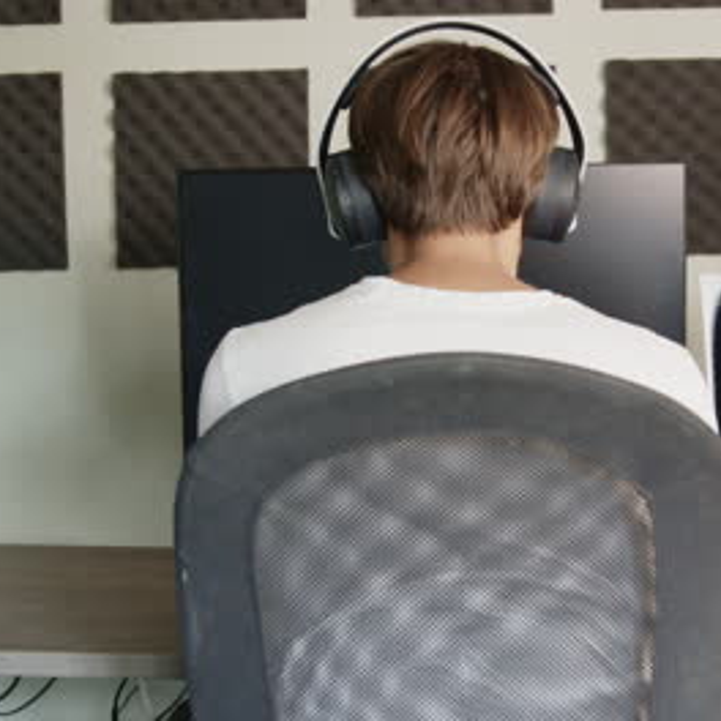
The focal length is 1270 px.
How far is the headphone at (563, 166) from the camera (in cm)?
126.3
